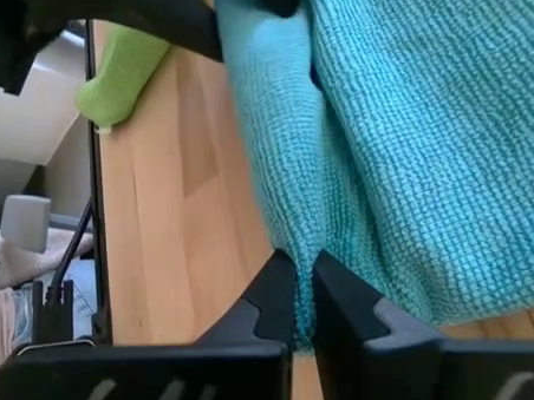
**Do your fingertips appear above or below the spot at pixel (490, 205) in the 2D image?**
Below

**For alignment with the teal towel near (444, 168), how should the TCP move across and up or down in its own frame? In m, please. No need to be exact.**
Right by 0.04 meters, up by 0.03 meters

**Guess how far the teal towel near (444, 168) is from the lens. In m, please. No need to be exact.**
0.10 meters

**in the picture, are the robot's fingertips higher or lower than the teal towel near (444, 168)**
Lower

